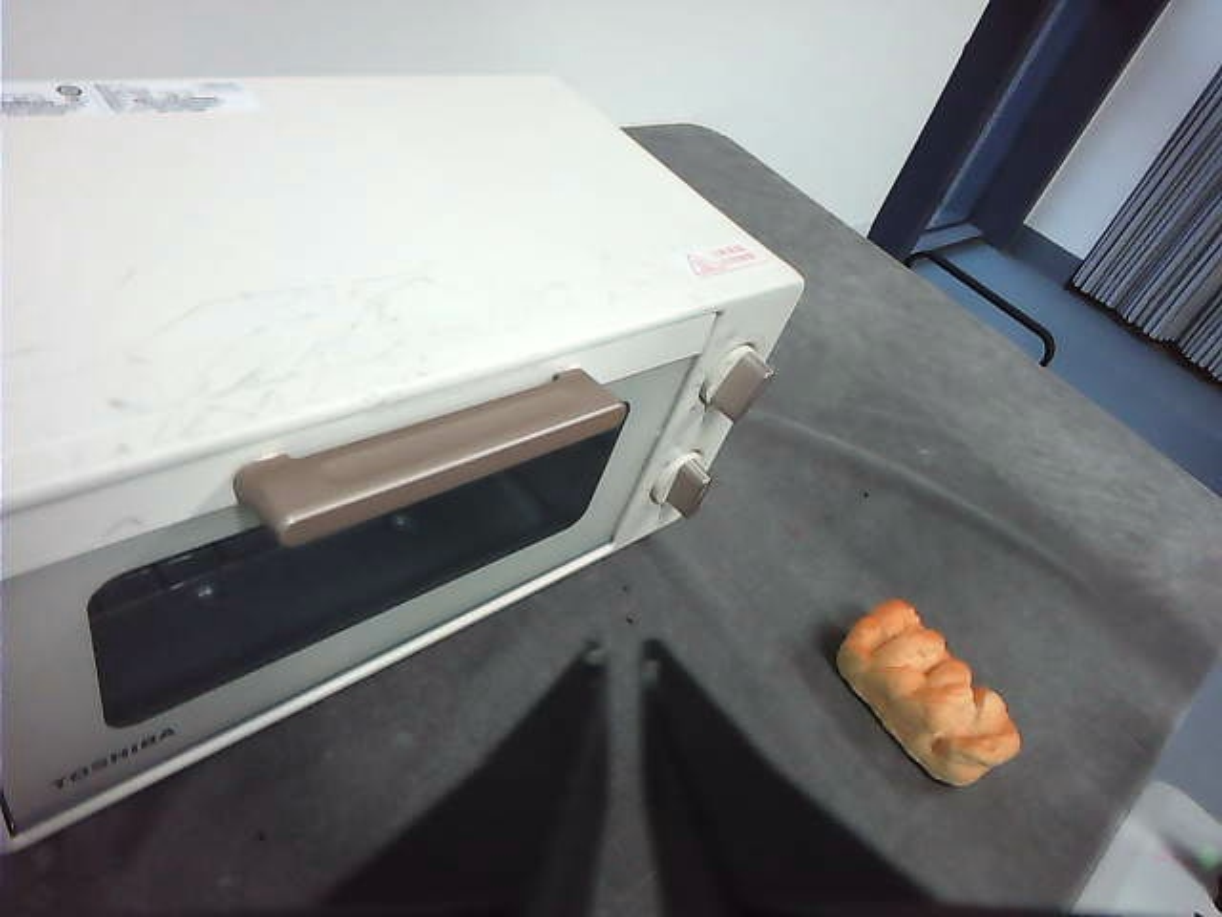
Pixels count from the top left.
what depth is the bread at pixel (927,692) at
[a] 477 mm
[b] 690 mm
a
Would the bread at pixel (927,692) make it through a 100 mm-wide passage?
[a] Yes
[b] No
a
